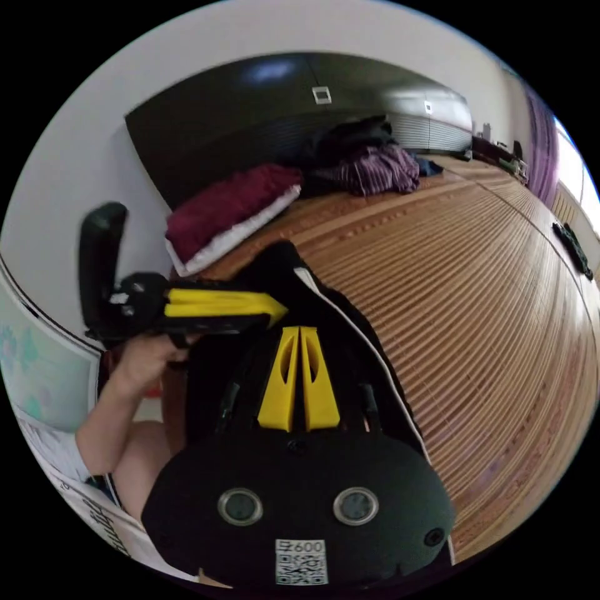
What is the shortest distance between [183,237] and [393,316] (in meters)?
0.464

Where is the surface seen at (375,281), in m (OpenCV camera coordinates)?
(0.134, -0.044, 0.279)

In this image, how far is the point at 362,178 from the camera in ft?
1.415

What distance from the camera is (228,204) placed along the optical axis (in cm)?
37.3

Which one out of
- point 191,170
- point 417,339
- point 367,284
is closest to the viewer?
point 417,339

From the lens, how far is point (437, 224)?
31.5 cm

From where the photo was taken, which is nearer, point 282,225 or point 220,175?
point 282,225

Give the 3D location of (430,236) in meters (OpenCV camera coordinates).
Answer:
(0.293, -0.155, 0.300)

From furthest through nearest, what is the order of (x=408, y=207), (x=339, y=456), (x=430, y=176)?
(x=430, y=176)
(x=408, y=207)
(x=339, y=456)

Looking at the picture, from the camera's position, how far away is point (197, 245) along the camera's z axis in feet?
1.199

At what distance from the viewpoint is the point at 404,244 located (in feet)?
1.002

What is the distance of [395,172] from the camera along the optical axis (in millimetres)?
405

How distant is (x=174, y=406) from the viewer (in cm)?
23.6

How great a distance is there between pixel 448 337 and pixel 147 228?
1319 mm

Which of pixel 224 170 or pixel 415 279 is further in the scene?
pixel 224 170

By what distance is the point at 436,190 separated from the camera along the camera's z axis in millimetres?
395

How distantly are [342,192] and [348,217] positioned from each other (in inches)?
6.80

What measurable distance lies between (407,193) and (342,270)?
0.389 m

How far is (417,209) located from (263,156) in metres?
0.711

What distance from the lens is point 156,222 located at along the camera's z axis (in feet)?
2.446

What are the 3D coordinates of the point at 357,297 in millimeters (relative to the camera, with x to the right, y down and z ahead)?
(98, -16, 272)

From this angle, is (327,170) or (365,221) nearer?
(365,221)

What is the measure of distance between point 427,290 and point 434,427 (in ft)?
0.671
